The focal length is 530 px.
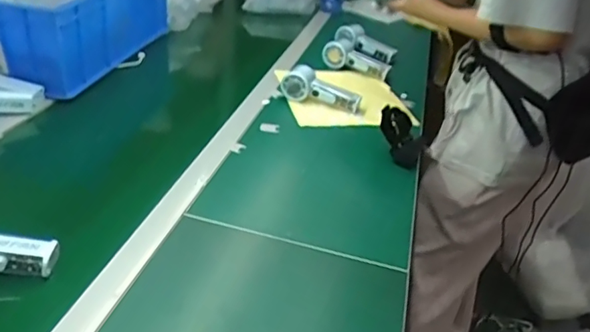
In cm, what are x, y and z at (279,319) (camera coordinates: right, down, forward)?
(-1.7, 16.3, 56.2)

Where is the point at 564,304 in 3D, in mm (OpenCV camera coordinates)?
(813, 417, 1600)

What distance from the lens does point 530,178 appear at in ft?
3.375

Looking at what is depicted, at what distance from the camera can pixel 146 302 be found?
565 millimetres

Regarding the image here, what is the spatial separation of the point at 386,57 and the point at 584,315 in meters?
0.980

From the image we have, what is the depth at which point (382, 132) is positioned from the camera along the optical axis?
0.895 meters

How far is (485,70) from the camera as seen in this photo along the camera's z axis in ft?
2.945

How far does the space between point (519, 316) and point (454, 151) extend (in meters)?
0.867

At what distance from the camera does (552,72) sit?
101.3cm

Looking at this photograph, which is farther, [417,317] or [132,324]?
[417,317]

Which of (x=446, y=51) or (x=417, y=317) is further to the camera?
(x=446, y=51)

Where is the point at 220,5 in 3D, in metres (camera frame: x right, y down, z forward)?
(-0.273, -0.589, 1.941)

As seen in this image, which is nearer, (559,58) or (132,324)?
(132,324)

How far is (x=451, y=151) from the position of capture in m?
1.008

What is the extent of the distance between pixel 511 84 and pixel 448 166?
0.179m

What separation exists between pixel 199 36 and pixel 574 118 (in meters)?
0.993

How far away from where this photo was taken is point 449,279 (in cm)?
112.8

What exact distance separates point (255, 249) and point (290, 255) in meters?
0.044

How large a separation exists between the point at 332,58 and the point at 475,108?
38.7 centimetres

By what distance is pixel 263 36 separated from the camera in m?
1.766

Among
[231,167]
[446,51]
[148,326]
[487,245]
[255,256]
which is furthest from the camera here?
[446,51]

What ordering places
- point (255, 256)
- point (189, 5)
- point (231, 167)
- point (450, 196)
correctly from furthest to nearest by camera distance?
point (189, 5) → point (450, 196) → point (231, 167) → point (255, 256)

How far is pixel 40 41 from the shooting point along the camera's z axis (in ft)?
3.009
